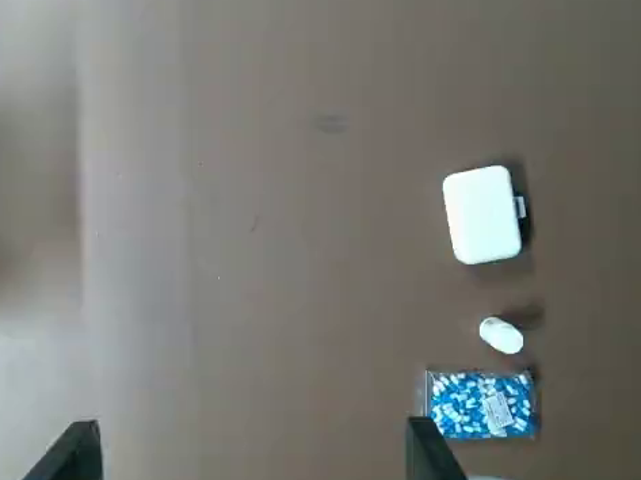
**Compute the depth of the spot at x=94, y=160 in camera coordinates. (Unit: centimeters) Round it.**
roughly 63 centimeters

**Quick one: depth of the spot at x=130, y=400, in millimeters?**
roughly 643 millimeters

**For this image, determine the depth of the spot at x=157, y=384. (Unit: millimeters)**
roughly 644 millimeters

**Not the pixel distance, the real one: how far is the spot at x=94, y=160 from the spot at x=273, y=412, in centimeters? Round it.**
roughly 38 centimeters

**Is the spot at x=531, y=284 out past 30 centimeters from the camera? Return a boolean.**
true

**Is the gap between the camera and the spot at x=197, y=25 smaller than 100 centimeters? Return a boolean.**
true

